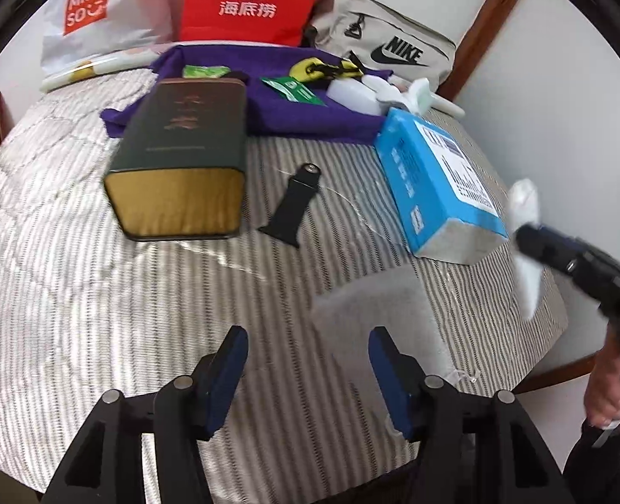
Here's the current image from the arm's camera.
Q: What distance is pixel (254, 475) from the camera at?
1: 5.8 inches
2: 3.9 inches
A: 2
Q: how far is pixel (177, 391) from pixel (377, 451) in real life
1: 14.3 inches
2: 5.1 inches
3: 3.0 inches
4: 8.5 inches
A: 2
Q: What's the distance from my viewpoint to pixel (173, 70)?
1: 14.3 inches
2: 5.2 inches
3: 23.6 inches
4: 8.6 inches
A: 4
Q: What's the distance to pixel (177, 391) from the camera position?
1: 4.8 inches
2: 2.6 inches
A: 2
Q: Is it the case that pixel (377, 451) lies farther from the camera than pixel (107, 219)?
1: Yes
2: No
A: 2
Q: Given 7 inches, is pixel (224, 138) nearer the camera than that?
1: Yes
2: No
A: 1
